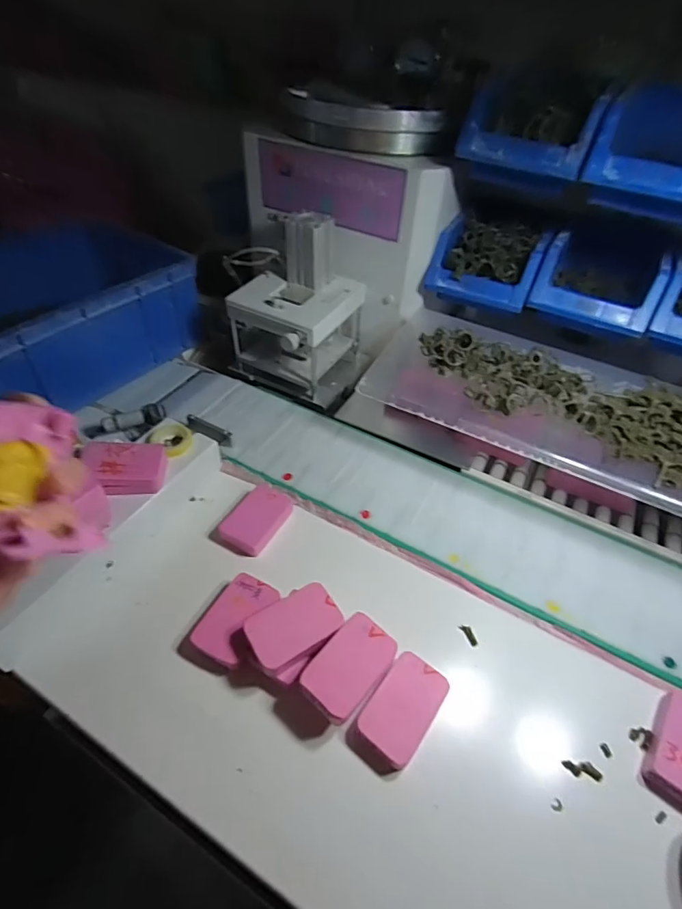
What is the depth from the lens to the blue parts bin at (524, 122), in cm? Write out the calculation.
Edges: (461, 130), (597, 130)
Physical span across the line of sight ≈ 13.9 cm
Span in the image = 597 - 461 = 136 px
Focal length ≈ 460 px
Depth = focal length × physical span / span in the image = 460 × 13.9 / 136 = 47.0 cm
